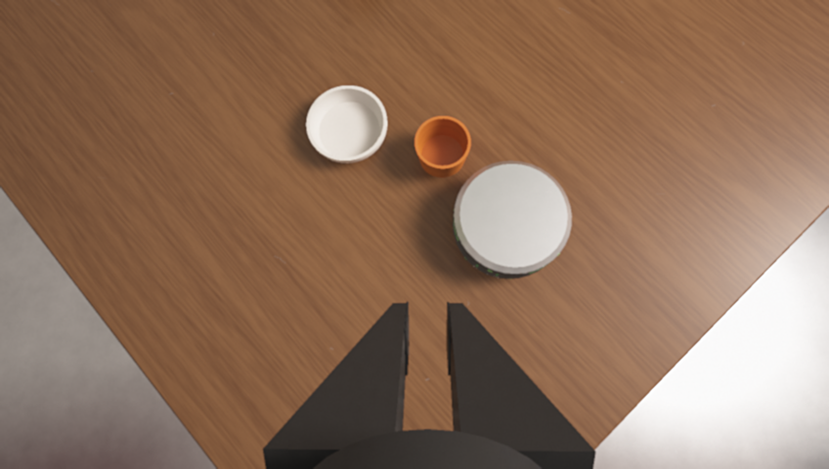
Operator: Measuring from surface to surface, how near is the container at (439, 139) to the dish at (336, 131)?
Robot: 27 millimetres.
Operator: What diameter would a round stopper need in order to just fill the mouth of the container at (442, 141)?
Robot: 38 millimetres.
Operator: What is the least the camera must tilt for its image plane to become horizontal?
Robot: 13°.
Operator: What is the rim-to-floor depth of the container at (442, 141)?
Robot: 26 millimetres.
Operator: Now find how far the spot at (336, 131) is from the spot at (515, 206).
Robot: 160 millimetres.
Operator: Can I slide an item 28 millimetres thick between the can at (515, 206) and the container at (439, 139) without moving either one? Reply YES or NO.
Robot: NO.
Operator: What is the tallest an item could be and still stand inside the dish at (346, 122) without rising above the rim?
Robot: 14 millimetres.
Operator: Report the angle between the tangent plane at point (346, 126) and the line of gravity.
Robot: 90°.
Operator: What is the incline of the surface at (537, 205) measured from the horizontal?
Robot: 0°.
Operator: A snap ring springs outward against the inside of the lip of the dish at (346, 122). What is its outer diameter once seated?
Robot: 59 millimetres.
